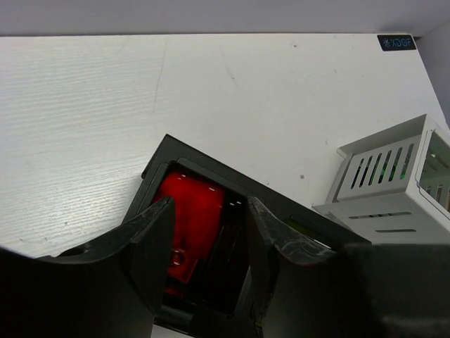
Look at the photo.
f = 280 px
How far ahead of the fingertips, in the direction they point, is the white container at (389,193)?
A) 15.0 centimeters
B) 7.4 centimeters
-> B) 7.4 centimeters
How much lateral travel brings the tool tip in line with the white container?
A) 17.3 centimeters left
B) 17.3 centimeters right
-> B) 17.3 centimeters right
